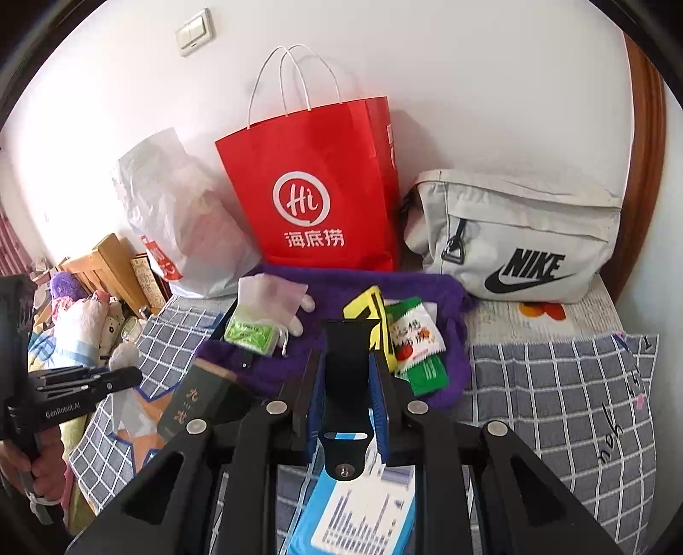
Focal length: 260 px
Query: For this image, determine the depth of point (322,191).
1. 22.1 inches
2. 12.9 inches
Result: 2
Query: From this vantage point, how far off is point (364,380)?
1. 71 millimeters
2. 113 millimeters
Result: 2
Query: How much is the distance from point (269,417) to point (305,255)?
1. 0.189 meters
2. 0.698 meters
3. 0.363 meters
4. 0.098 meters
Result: 3
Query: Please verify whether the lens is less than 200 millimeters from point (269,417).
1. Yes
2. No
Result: 1
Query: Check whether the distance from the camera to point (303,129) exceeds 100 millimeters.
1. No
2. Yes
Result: 2
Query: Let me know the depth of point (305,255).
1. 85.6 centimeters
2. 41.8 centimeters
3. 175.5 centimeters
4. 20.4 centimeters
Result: 2
